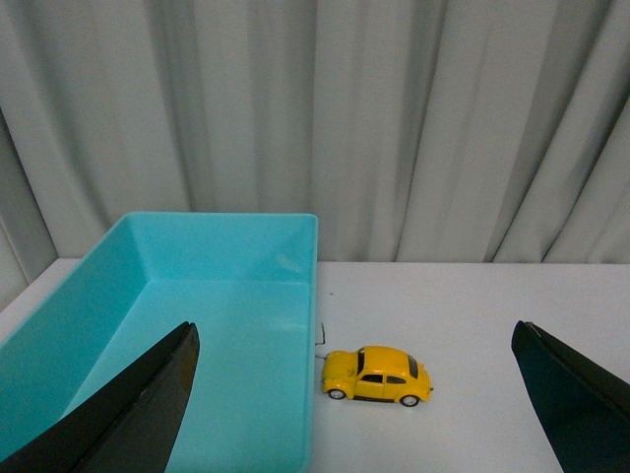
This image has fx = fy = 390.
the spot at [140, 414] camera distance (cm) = 7.3
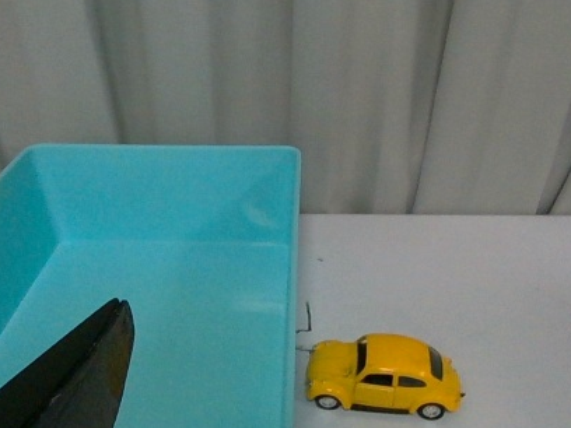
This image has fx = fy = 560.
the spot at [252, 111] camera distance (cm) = 51.1
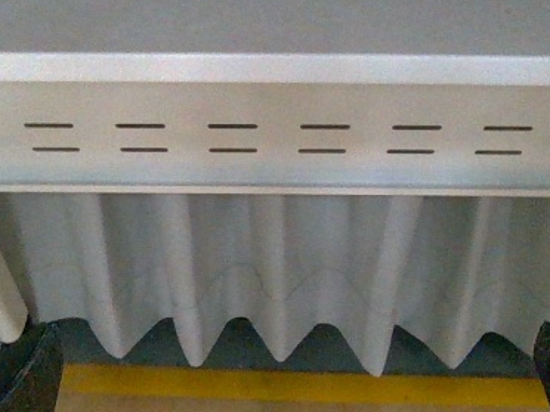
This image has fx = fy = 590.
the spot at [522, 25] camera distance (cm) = 42.7
